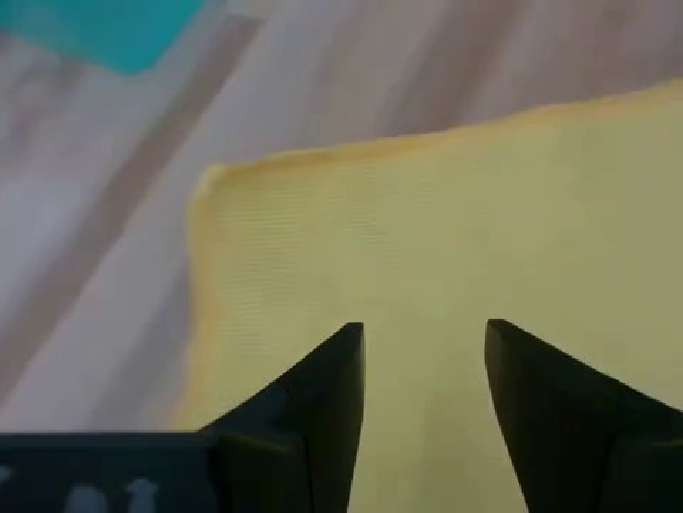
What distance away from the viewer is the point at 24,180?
273 millimetres

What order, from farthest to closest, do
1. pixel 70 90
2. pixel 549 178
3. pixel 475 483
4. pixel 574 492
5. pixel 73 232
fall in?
pixel 70 90, pixel 73 232, pixel 549 178, pixel 475 483, pixel 574 492

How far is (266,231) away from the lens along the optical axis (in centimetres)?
20.3

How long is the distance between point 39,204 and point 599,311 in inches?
10.91

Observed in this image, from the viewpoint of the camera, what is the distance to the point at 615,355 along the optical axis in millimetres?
140

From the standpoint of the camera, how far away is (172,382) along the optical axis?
19.0 cm

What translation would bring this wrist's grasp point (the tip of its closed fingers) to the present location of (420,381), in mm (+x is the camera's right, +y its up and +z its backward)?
(8, -23, -49)

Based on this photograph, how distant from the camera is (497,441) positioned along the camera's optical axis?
14.3 centimetres

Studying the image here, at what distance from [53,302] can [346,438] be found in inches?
7.98

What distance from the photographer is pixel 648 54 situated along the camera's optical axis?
7.05 inches

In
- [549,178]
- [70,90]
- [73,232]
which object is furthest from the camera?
[70,90]

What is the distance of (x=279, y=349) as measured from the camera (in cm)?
17.9

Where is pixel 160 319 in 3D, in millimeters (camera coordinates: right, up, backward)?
(-78, -27, -205)

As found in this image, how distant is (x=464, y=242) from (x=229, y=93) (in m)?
0.15

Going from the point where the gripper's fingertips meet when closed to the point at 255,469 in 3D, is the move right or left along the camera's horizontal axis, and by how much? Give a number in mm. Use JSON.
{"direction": "left", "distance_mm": 27}

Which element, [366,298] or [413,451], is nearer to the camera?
[413,451]

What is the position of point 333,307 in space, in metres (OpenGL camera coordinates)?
(-0.003, -0.020, -0.179)

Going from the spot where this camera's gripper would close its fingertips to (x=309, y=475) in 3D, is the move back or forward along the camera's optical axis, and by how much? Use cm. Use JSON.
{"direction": "back", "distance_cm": 4.9}

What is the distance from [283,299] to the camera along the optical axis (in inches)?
7.37

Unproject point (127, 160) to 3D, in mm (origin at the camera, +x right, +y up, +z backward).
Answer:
(-112, 51, -252)

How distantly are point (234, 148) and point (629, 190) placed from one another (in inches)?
6.90

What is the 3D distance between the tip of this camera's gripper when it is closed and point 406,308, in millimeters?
61

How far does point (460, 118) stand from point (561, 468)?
15.9cm

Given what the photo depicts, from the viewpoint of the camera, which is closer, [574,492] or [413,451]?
[574,492]

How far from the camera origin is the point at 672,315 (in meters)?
0.14

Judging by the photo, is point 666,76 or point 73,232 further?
point 73,232

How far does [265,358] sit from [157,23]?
0.20 metres
